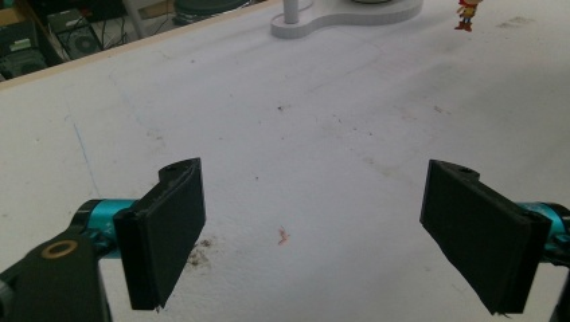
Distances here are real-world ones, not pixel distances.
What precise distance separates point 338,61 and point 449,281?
0.855ft

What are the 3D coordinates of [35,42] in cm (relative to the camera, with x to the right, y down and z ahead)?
(-100.0, -47.8, 116.1)

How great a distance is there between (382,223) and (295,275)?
0.067 meters

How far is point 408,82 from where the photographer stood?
0.994ft

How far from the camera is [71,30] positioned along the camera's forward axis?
1283 millimetres

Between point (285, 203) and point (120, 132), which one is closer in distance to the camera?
point (285, 203)

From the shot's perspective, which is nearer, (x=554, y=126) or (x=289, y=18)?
(x=554, y=126)

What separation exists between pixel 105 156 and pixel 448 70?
35.2 centimetres

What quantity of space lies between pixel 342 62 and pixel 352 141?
0.136 meters

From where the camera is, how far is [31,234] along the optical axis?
201mm

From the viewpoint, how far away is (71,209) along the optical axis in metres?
0.213

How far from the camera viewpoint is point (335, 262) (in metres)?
0.174

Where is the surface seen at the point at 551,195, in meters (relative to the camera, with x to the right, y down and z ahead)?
(0.182, 0.023, 0.198)

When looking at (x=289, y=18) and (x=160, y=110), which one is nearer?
(x=160, y=110)

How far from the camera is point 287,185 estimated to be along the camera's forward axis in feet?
0.712

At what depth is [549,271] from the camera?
0.163 metres

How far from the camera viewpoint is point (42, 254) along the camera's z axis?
0.202ft
